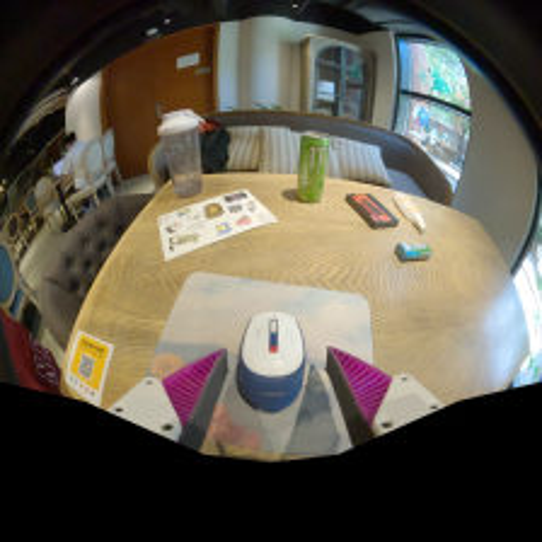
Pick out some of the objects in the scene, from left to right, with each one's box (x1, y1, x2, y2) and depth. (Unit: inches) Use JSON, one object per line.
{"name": "grey mouse pad", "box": [150, 273, 373, 455], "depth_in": 10.4}
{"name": "clear plastic tumbler", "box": [157, 109, 203, 198], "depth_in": 13.2}
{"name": "white sticker sheet", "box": [157, 189, 278, 261], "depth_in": 14.9}
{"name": "black backpack", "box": [201, 126, 230, 174], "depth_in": 43.3}
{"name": "striped cushion", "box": [225, 126, 261, 172], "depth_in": 44.4}
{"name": "blue and white computer mouse", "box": [237, 312, 305, 414], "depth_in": 7.3}
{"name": "striped cushion", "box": [259, 126, 344, 179], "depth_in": 41.2}
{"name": "green drink can", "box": [298, 131, 329, 203], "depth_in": 13.7}
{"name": "striped cushion", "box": [331, 138, 392, 186], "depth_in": 41.0}
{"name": "black and red box", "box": [346, 194, 399, 227], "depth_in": 16.6}
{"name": "white marker pen", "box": [392, 194, 426, 232], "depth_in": 17.9}
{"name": "blue and green battery", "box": [394, 244, 433, 261], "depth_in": 12.6}

